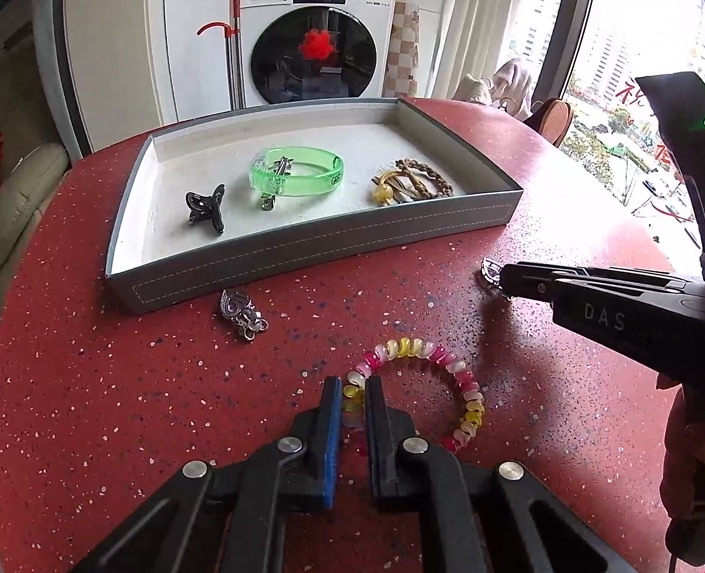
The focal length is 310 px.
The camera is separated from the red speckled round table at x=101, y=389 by 0.123 m.
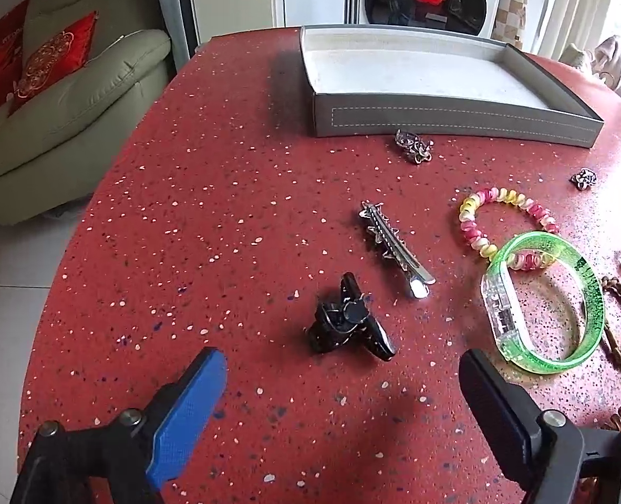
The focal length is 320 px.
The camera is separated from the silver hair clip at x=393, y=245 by 0.162 m.
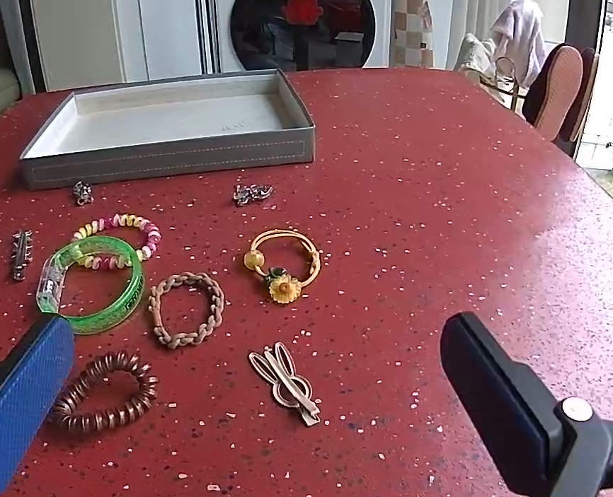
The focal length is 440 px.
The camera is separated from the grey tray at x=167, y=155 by 0.378 m.
